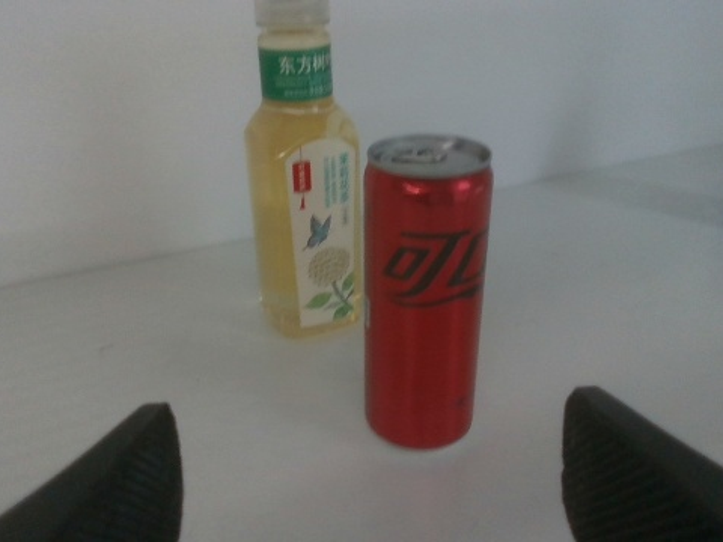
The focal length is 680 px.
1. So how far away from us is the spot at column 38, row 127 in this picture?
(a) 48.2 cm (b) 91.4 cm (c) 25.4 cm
(a)
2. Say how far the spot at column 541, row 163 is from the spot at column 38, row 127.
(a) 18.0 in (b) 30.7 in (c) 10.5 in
(a)
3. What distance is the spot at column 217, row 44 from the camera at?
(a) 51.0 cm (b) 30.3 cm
(a)
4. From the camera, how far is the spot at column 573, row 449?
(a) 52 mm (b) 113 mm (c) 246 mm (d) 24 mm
(b)
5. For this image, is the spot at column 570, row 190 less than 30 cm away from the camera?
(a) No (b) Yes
(a)
